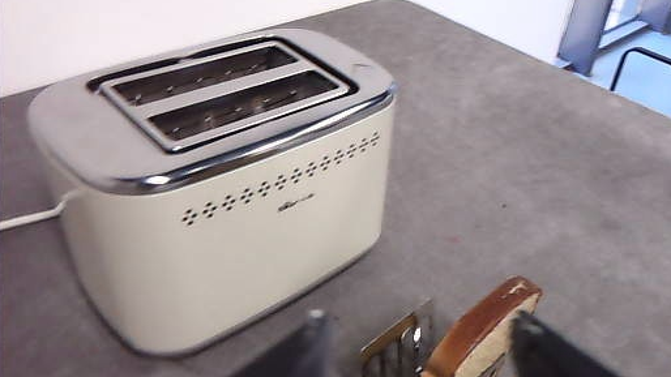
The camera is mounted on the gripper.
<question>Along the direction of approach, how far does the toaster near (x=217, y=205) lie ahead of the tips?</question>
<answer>approximately 24.8 cm</answer>
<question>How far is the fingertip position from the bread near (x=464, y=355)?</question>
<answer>approximately 21.5 cm</answer>
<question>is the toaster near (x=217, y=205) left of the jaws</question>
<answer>yes</answer>
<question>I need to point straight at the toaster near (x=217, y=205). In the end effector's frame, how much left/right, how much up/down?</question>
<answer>13.3 cm to the left, then 5.9 cm down</answer>
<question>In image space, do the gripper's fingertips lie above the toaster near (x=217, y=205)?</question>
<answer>no</answer>
